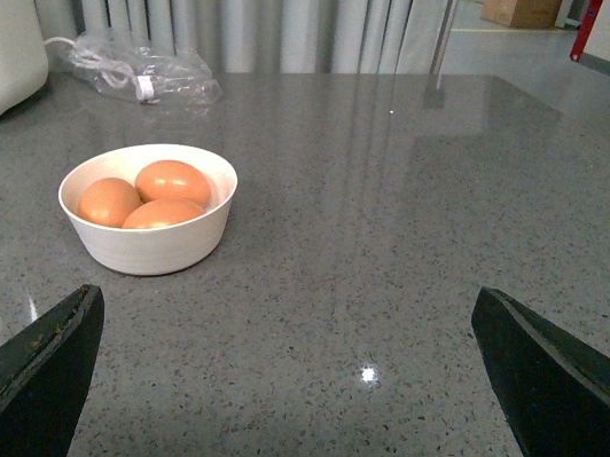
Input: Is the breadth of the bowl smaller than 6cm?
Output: no
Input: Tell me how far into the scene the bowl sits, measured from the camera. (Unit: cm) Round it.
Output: 27
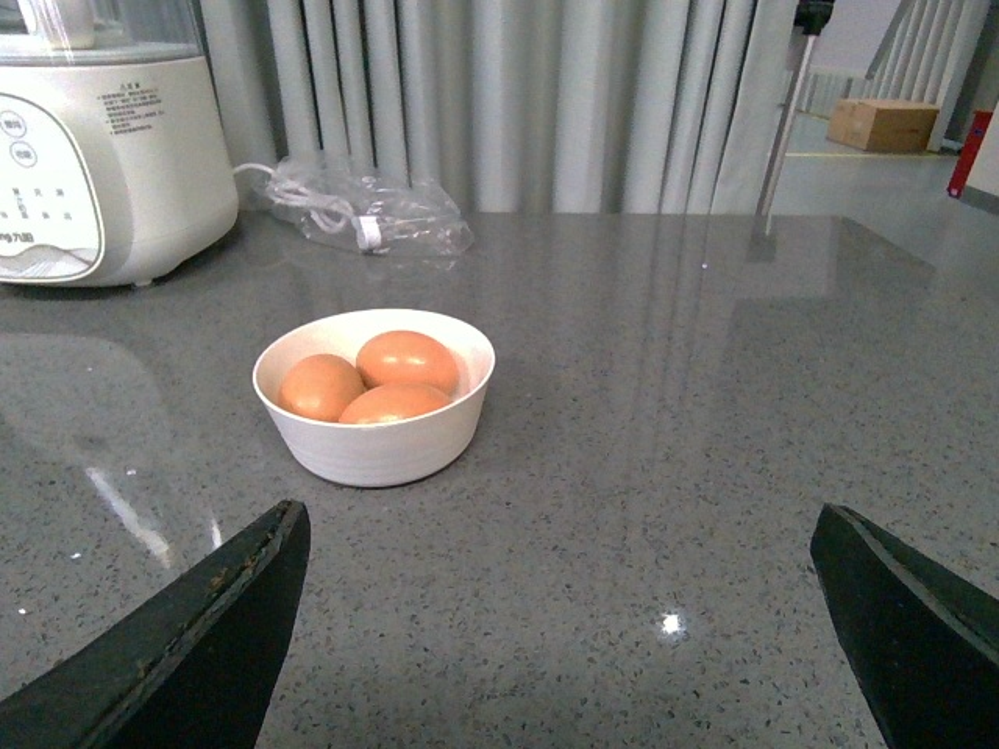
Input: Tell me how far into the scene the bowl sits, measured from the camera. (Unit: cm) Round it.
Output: 27
